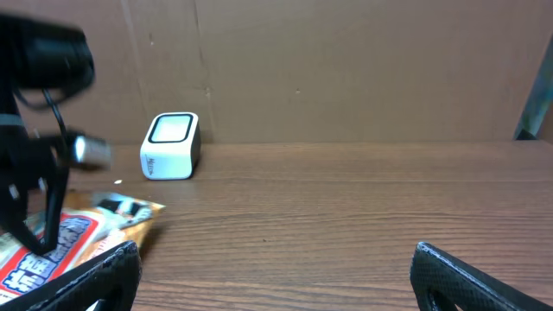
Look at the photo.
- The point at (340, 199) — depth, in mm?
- Looks like 439 mm.
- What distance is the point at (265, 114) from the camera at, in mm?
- Roughly 624 mm.
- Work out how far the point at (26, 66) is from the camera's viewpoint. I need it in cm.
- Close to 26.3 cm.
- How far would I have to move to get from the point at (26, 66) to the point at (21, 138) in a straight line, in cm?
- I'd say 6.9 cm.
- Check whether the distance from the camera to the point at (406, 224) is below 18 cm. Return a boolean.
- False
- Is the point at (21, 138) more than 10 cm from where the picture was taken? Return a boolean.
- True
